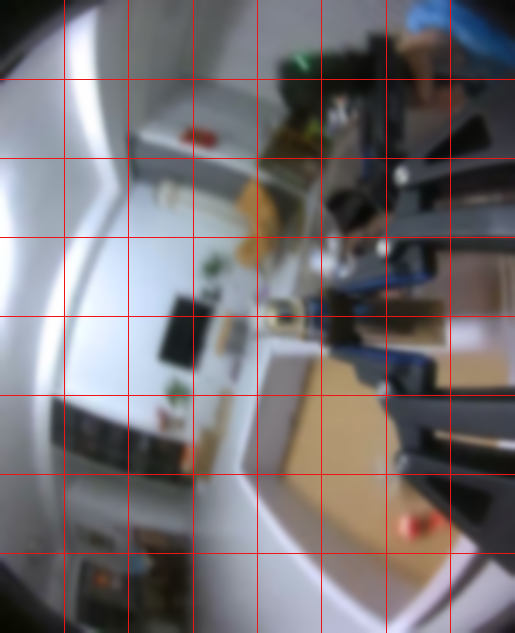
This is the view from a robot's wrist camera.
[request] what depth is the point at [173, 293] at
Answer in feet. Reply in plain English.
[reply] It's about 10.1 ft away.
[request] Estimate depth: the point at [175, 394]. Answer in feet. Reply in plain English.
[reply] I'd estimate 10.1 ft.
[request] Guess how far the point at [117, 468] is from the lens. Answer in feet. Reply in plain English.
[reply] That's 8.9 ft.
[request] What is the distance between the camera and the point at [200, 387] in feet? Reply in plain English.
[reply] Depth: 9.8 ft.
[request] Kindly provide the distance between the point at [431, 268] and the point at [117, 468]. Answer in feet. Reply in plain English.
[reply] My estimate is 13.9 ft.
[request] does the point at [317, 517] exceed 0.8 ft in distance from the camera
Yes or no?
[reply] yes
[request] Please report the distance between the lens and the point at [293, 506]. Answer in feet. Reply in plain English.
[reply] Depth: 1.2 ft.
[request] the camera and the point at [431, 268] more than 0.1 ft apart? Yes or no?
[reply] yes
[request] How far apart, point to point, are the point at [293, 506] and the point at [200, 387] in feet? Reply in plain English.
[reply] ~9.3 ft
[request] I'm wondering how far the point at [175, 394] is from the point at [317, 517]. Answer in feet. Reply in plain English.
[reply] 10.4 ft
